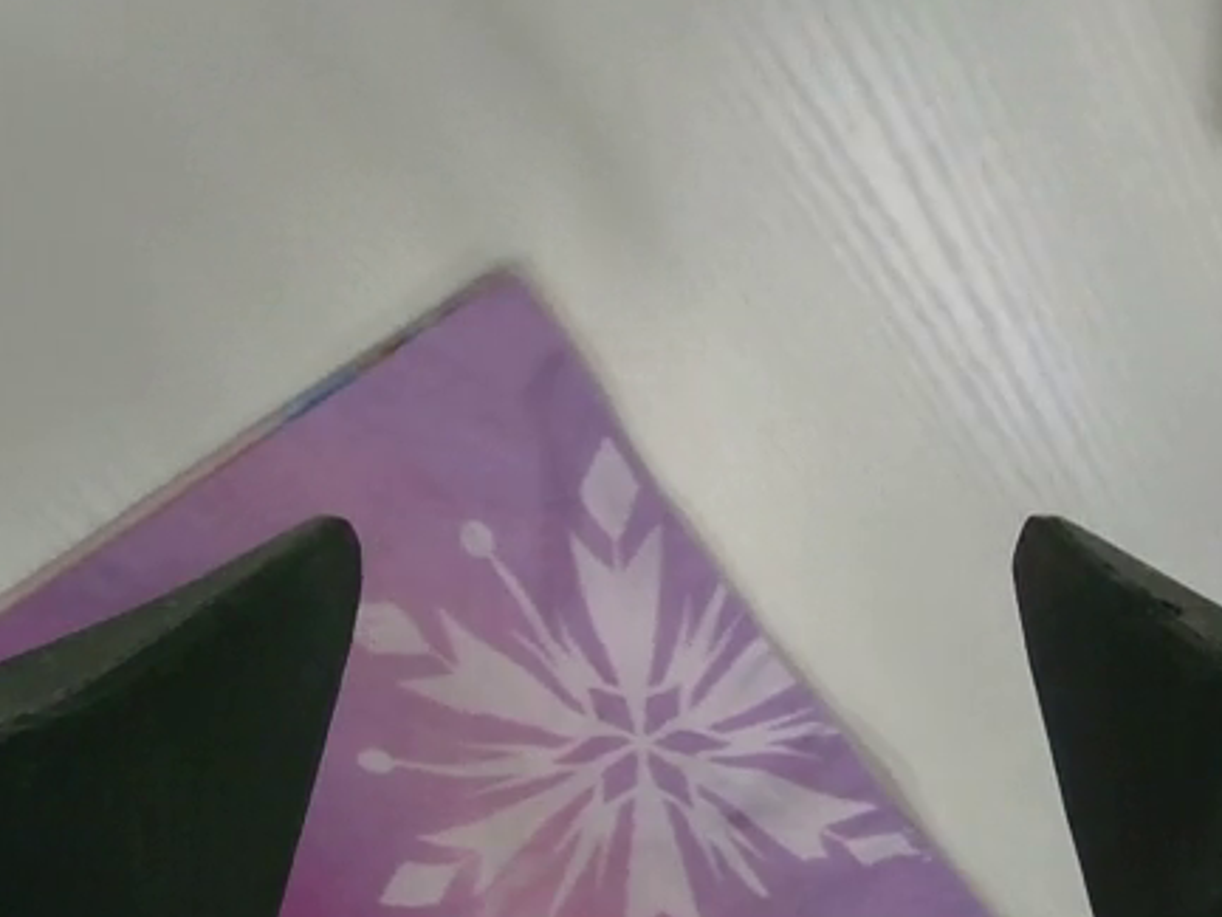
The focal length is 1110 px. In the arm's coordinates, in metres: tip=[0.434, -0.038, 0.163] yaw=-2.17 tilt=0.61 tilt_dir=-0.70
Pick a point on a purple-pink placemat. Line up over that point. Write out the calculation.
Purple-pink placemat: at (594, 830)
Spot straight below the gripper: (647, 314)
Error right in the image ≈ -0.016 m
Error up in the image ≈ -0.160 m
Image right, in the arm's axes = (cos(yaw), sin(yaw)) = (cos(-2.17), sin(-2.17)) = (-0.564, -0.826)
Image up, in the arm's axes = (-sin(yaw), cos(yaw)) = (0.826, -0.564)
Move = error right * image right + error up * image up = -0.016 * (-0.564, -0.826) + (-0.160) * (0.826, -0.564) = (-0.123, 0.103) m
Goal = tip + move = (0.434, -0.038) + (-0.123, 0.103) = (0.311, 0.065) m
Distance to move = sqrt((-0.123)^2 + 0.103^2) = 0.160 m
Lined up already (within 0.02 m)? 0.160 >= 0.02, so no
